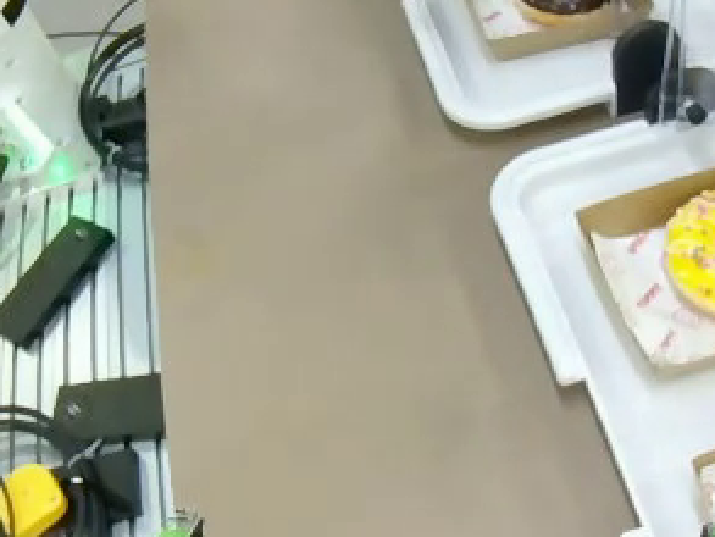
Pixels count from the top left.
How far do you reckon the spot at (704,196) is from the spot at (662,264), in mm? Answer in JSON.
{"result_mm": 54}
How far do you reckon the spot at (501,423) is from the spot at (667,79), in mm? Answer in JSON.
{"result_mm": 255}
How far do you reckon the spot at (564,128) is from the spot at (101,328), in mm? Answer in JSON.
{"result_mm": 475}
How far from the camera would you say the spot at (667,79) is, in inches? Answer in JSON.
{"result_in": 22.1}
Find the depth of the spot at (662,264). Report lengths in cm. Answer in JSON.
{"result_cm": 55.0}
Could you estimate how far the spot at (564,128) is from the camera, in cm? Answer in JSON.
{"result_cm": 64.7}
